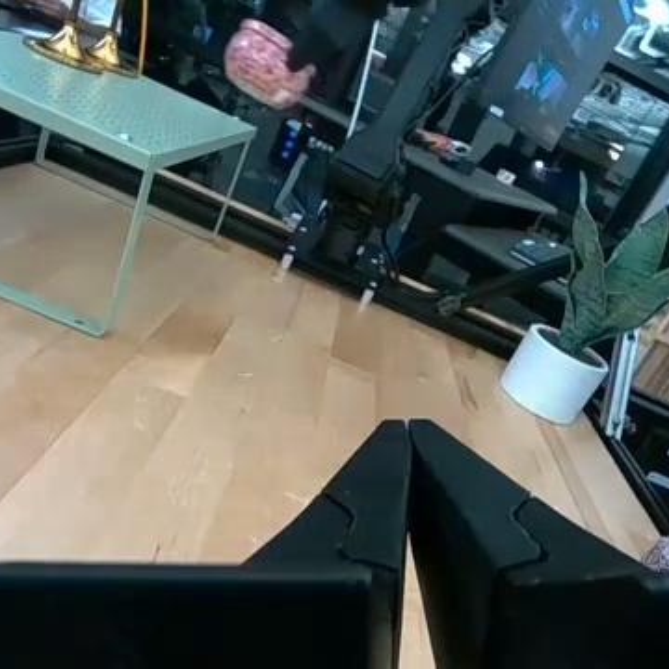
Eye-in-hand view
My hand camera: how far up or down to the pink patterned bowl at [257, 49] from my aim? (Unit: m) -> 0.106 up
Left/right offset of the pink patterned bowl with respect to the end effector? (Unit: m) -> 0.077 left
What's the forward offset of the pink patterned bowl from the fingertips along the tool axis? (Unit: m) -> 0.382
